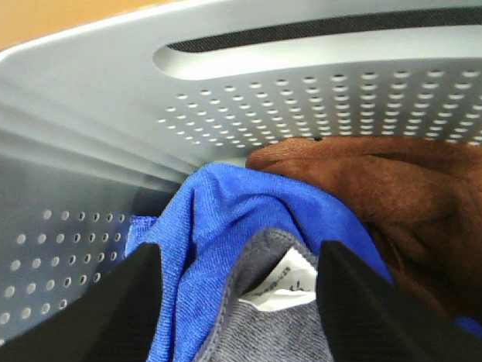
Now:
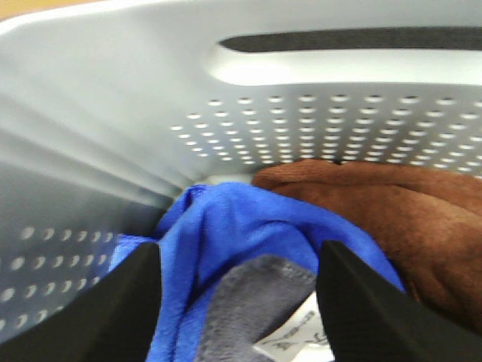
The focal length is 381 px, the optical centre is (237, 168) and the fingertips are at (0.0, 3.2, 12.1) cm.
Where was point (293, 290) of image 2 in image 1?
[273, 250]
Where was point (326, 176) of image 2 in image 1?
[306, 152]
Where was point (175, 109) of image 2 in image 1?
[153, 105]
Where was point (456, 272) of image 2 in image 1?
[432, 231]
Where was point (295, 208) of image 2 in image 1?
[273, 182]
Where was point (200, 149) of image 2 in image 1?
[192, 138]
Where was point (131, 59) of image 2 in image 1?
[102, 68]
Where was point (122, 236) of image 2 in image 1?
[134, 216]
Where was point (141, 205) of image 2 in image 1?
[149, 190]
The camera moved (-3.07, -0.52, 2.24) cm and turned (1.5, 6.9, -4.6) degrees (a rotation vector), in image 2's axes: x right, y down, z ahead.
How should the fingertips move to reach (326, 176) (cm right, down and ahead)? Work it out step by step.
Same point in image 1: (306, 152)
Lens distortion: small
With the camera's turn undone = (306, 152) rotated by (-1.5, -6.9, 4.6) degrees = (260, 166)
Shift in x = 260 − 326 = -66 px
Pixels from centre = 260 − 237 = 23 px
Depth = (focal length × move right − pixels from centre × move ahead) ÷ shift = (381 × (-3.07) − 23 × 2.24) ÷ (-66) = (-1169.67 − 51.52) ÷ (-66) = -1221.19 ÷ (-66) = 18.5 cm
Right of the camera = (x − centre x) × depth ÷ focal length = (326 − 237) × 18.5 ÷ 381 = 4.3 cm
Down from the camera = (y − centre y) × depth ÷ focal length = (176 − 168) × 18.5 ÷ 381 = 0.4 cm
From the fingertips = (right, down, depth) − fingertips = (4.3, 0.4, 18.5) − (0.0, 3.2, 12.1) = (4.3, -2.8, 6.4) cm
Would closing now pinch that exact spot? no
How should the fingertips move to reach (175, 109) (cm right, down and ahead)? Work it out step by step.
Same point in image 1: (153, 105)
Lens distortion: small
With the camera's turn undone = (153, 105) rotated by (-1.5, -6.9, 4.6) degrees = (109, 105)
Shift in x = 109 − 175 = -66 px
Pixels from centre = 109 − 237 = -128 px
Depth = (focal length × move right − pixels from centre × move ahead) ÷ shift = (381 × (-3.07) − (-128) × 2.24) ÷ (-66) = (-1169.67 − (-286.72)) ÷ (-66) = -882.95 ÷ (-66) = 13.4 cm
Right of the camera = (x − centre x) × depth ÷ focal length = (175 − 237) × 13.4 ÷ 381 = -2.2 cm
Down from the camera = (y − centre y) × depth ÷ focal length = (109 − 168) × 13.4 ÷ 381 = -2.1 cm
From the fingertips = (right, down, depth) − fingertips = (-2.2, -2.1, 13.4) − (0.0, 3.2, 12.1) = (-2.2, -5.3, 1.3) cm
Would closing now pinch that exact spot? no
